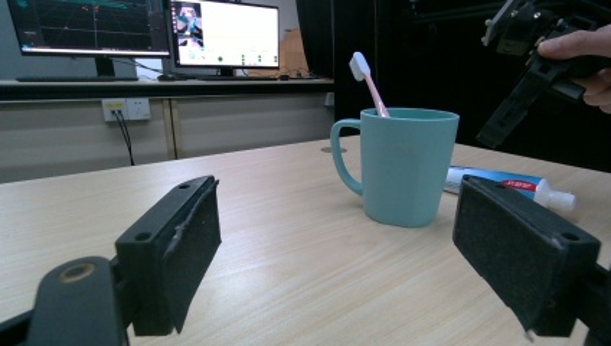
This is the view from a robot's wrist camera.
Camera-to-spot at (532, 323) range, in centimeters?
Approx. 6.8 centimeters.
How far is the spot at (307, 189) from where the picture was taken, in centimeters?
Approx. 38.1 centimeters.
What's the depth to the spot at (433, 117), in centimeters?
Approx. 31.4 centimeters.
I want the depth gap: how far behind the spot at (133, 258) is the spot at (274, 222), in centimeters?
Approx. 23.4 centimeters.
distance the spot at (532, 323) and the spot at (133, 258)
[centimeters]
Approx. 8.7 centimeters.
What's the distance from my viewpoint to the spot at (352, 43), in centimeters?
Approx. 132.8 centimeters.
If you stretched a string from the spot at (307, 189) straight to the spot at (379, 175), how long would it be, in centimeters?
Approx. 12.1 centimeters.
